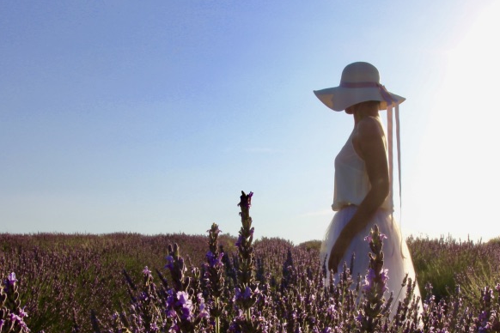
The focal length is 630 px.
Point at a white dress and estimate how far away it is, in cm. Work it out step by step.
Position in the image: (381, 216)
Endpoints: (338, 153), (396, 305)
Apparent size = sqrt((396 - 338)**2 + (305 - 153)**2) = 163 px
Physical size ~ 75.0 cm
Distance = focal length * physical size / apparent size = 630 * 75.0 / 163 = 289.9 cm
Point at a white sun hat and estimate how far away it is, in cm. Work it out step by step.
Position in the image: (363, 92)
Endpoints: (344, 67), (403, 203)
Apparent size = sqrt((403 - 344)**2 + (203 - 67)**2) = 148 px
Physical size ~ 70.4 cm
Distance = focal length * physical size / apparent size = 630 * 70.4 / 148 = 299.7 cm
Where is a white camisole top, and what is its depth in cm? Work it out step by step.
Position in the image: (352, 180)
Endpoints: (342, 147), (360, 203)
Apparent size = sqrt((360 - 342)**2 + (203 - 147)**2) = 59 px
Physical size ~ 27.4 cm
Distance = focal length * physical size / apparent size = 630 * 27.4 / 59 = 292.6 cm
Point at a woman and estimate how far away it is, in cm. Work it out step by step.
Position in the image: (365, 181)
Endpoints: (357, 62), (391, 311)
Apparent size = sqrt((391 - 357)**2 + (311 - 62)**2) = 251 px
Physical size ~ 114.8 cm
Distance = focal length * physical size / apparent size = 630 * 114.8 / 251 = 288.1 cm
